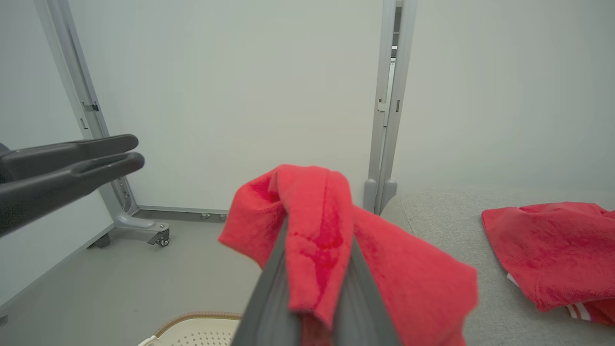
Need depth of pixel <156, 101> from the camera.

30.9 in

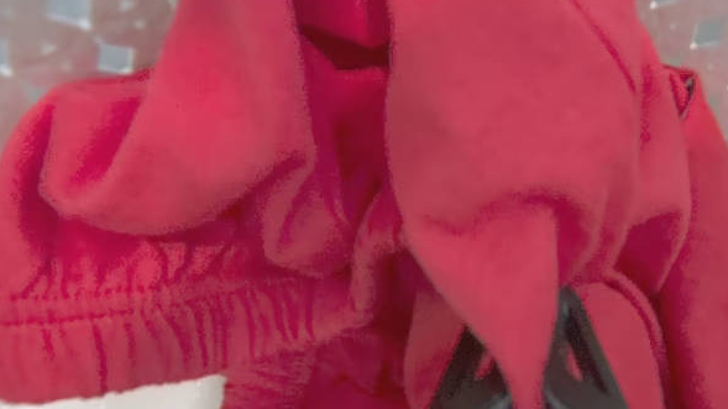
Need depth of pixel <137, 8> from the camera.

4.0 in

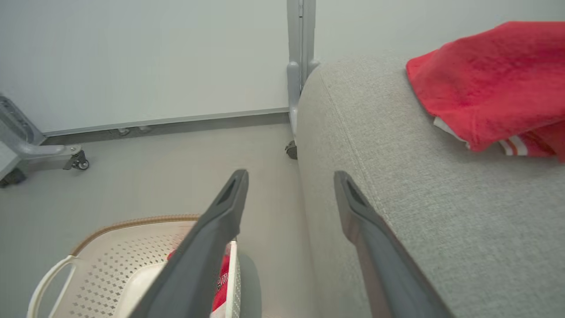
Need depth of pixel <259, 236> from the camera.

20.5 in

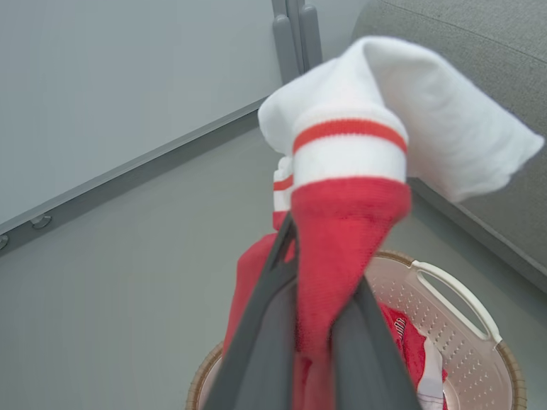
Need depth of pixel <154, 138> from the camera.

27.9 in

